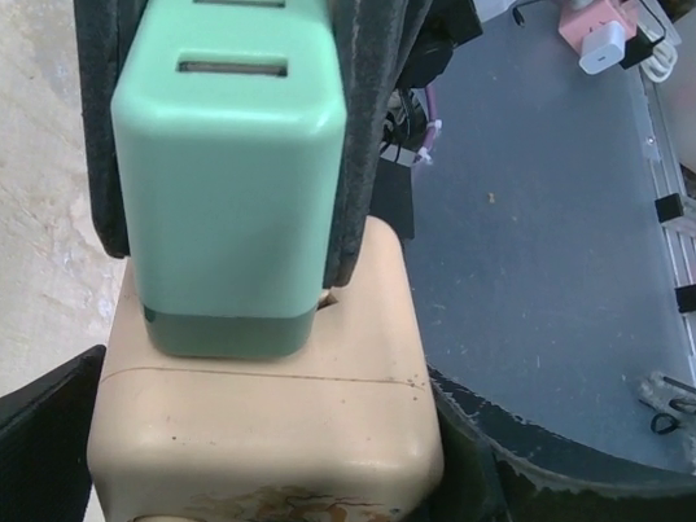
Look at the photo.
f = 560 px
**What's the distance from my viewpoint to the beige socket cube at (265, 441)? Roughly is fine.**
Estimated at 8 centimetres.

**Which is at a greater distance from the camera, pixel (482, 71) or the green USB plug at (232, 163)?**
The farther one is pixel (482, 71).

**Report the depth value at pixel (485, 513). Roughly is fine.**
I'd say 8 centimetres.

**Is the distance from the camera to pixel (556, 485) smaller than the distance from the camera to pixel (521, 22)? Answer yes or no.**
Yes

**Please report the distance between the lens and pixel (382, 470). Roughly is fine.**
9 centimetres.

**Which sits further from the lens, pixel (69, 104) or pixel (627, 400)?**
Pixel (627, 400), by depth.

